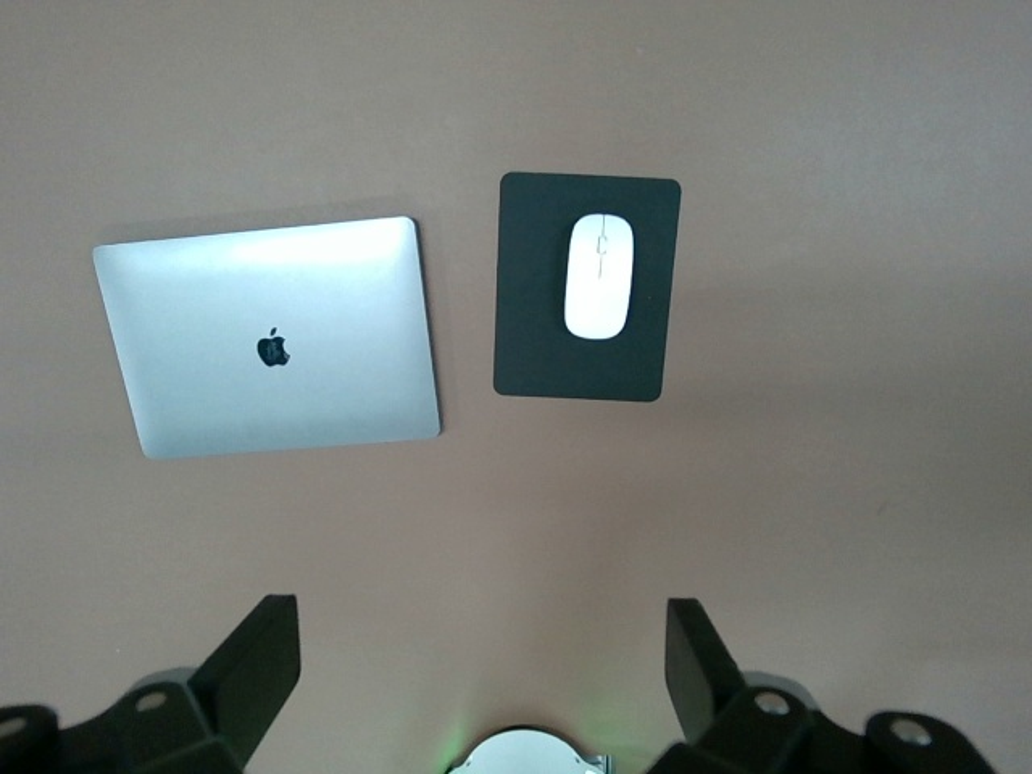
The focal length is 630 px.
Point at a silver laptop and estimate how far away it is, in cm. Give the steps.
Position in the image: (270, 339)
Edges: (118, 355), (426, 326)
Apparent size = sqrt((426 - 118)^2 + (355 - 326)^2) = 309 px
Actual size: about 30.6 cm
Distance from the camera = focal length * actual size / apparent size = 630 * 30.6 / 309 = 62.4 cm
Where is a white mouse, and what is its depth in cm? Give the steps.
Position in the image: (600, 266)
Edges: (593, 339), (605, 214)
Apparent size = sqrt((605 - 593)^2 + (339 - 214)^2) = 126 px
Actual size: about 11.3 cm
Distance from the camera = focal length * actual size / apparent size = 630 * 11.3 / 126 = 56.5 cm
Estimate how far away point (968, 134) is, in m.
0.55
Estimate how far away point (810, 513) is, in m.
0.65
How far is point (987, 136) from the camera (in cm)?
55.4
